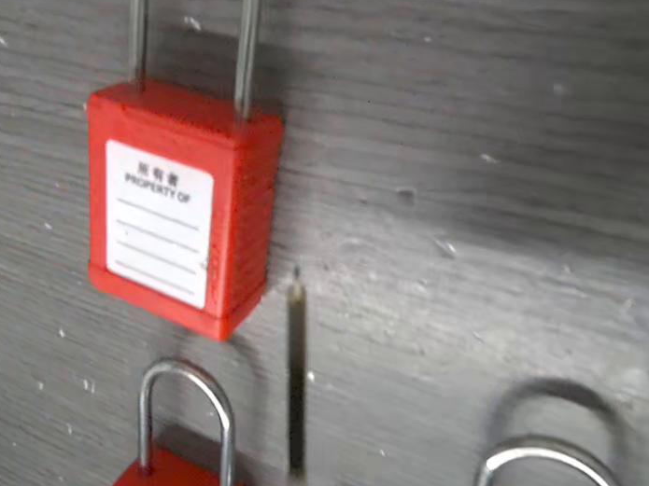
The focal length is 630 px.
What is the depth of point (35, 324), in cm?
19.8
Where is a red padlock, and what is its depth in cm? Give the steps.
Location: (184, 155)
Endpoints: (92, 95), (279, 117)
Size in the image = √((279 - 92)² + (117 - 95)²) = 188 px
Actual size ≈ 3.9 cm
Depth = focal length · actual size / size in the image = 630 · 3.9 / 188 = 13.1 cm
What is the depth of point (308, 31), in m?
0.13
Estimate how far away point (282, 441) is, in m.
0.17
